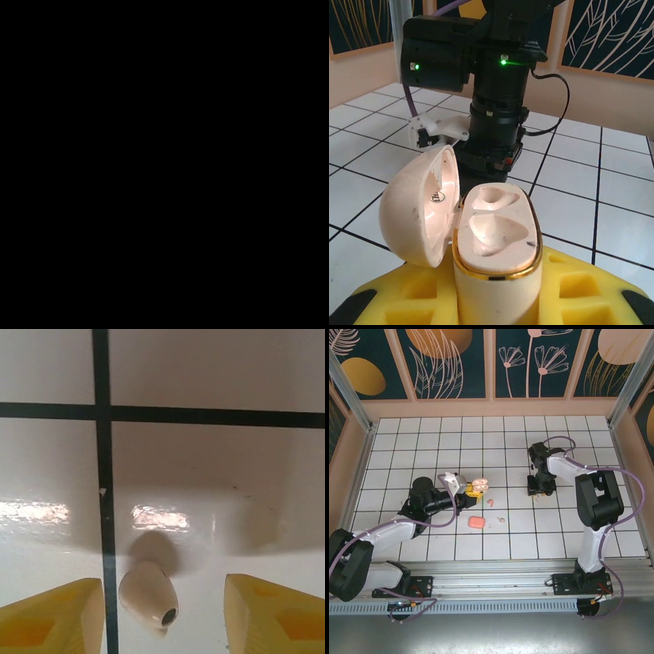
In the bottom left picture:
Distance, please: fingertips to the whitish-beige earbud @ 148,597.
0.2 in.

